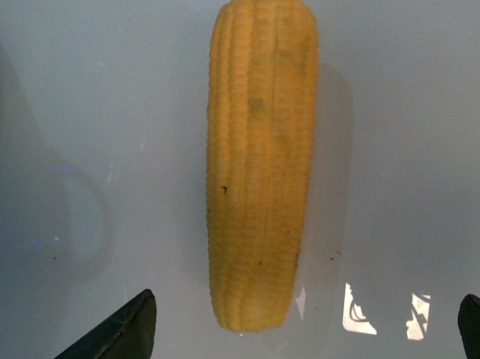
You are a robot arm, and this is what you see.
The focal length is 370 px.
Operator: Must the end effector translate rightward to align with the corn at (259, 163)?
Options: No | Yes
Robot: No
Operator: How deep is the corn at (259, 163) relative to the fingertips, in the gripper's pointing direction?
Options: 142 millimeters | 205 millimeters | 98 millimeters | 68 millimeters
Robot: 68 millimeters
